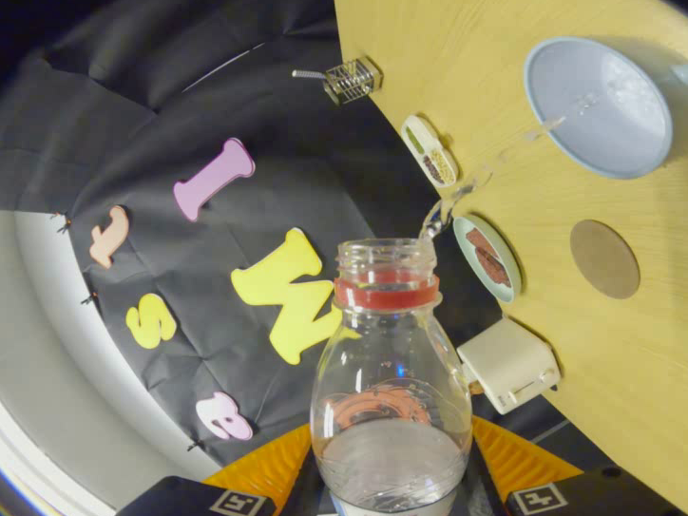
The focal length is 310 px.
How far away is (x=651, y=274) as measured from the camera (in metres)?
0.18

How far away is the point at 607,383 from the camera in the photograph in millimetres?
354

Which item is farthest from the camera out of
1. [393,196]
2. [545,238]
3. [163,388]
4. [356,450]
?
[163,388]

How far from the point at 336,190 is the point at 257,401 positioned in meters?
0.81

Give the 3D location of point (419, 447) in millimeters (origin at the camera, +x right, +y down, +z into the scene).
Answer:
(22, 67, 78)

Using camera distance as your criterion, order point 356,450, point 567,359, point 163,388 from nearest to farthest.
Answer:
point 356,450, point 567,359, point 163,388

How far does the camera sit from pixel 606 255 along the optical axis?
0.824 feet

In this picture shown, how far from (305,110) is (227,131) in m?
0.26

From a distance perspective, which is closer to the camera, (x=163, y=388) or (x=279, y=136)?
(x=279, y=136)

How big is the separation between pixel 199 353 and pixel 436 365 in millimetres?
1071

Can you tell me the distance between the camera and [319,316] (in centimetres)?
85.2

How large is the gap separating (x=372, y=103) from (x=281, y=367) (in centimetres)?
92.8

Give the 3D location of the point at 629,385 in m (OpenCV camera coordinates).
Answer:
(0.423, 0.205, 0.278)

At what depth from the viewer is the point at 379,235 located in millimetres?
798

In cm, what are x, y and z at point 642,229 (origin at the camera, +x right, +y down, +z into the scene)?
(25.0, -4.1, 17.4)

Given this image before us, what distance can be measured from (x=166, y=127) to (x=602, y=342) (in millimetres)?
1363

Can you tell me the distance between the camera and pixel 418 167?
30.27 inches

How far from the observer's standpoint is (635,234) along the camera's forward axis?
0.617 ft

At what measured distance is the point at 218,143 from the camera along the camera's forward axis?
868 mm

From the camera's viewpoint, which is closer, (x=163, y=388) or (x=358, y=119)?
(x=358, y=119)

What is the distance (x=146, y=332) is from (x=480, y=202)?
120.6 centimetres

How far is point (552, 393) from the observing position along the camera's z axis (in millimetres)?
655
